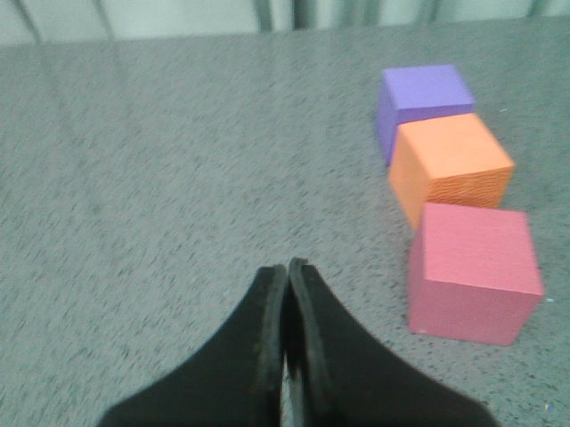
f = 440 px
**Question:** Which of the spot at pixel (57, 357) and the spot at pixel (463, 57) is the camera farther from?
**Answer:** spot at pixel (463, 57)

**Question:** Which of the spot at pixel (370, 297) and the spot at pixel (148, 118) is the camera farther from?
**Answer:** spot at pixel (148, 118)

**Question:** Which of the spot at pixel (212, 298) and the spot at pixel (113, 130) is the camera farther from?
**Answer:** spot at pixel (113, 130)

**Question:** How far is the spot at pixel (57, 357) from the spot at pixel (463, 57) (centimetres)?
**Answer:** 50.1

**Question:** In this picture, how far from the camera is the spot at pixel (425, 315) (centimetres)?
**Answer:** 26.2

